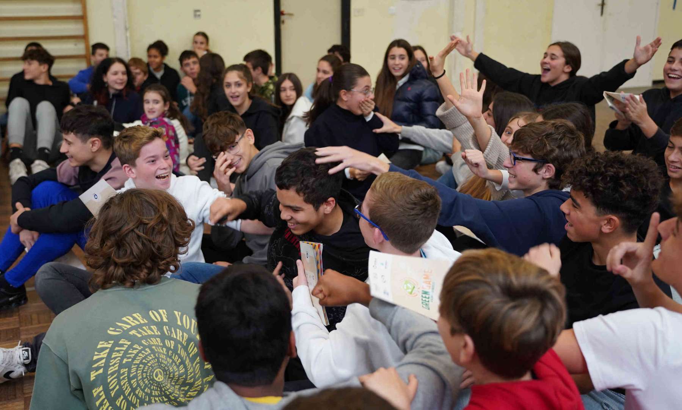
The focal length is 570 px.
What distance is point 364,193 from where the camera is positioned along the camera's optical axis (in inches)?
129

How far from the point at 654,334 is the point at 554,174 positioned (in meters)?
1.22

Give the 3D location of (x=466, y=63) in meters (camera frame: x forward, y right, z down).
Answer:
(9.00, 1.99, -2.23)

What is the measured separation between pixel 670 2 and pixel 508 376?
10810 millimetres

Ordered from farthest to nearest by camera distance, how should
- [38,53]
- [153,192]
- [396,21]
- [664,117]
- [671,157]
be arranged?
[396,21]
[38,53]
[664,117]
[671,157]
[153,192]

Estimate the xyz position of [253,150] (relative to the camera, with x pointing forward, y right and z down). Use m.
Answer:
(3.10, -0.48, -0.29)

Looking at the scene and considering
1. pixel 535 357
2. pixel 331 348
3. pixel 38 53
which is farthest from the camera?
pixel 38 53

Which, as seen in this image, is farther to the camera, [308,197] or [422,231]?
[308,197]

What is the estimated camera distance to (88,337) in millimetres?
1336

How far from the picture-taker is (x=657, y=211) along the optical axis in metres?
2.25

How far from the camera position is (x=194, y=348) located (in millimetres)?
1426

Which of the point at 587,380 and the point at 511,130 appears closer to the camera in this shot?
the point at 587,380

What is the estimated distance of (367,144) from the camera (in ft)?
12.0

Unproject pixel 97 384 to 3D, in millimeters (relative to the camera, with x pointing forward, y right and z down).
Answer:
(1331, -571, 419)

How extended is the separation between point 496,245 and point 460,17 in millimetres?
7676

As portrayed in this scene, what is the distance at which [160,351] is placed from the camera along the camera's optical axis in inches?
54.1

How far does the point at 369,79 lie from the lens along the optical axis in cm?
362

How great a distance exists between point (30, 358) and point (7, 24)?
608 centimetres

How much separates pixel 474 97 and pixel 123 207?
69.6 inches

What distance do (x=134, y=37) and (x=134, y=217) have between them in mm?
6739

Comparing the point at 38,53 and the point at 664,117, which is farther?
the point at 38,53

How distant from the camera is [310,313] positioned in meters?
1.41

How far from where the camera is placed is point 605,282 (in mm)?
1617
